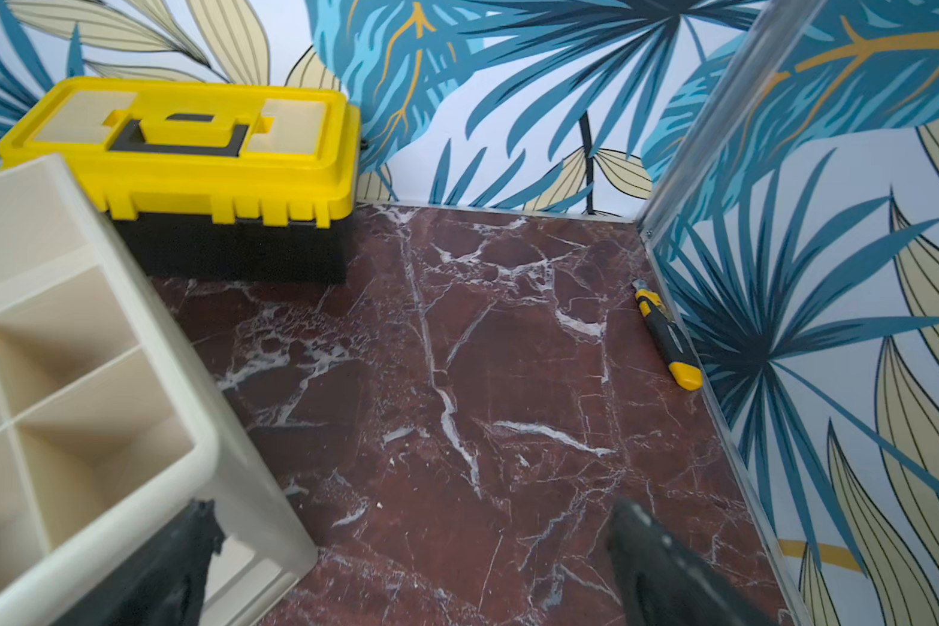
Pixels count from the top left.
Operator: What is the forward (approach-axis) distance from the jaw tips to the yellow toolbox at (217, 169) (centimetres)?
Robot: 34.2 cm
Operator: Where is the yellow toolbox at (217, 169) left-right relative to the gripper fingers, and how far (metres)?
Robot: Left: 0.192 m
